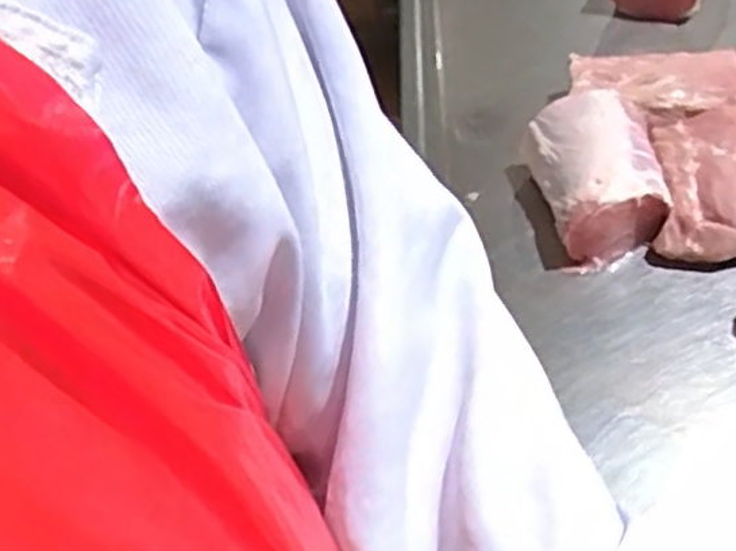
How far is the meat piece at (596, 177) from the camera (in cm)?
83.3
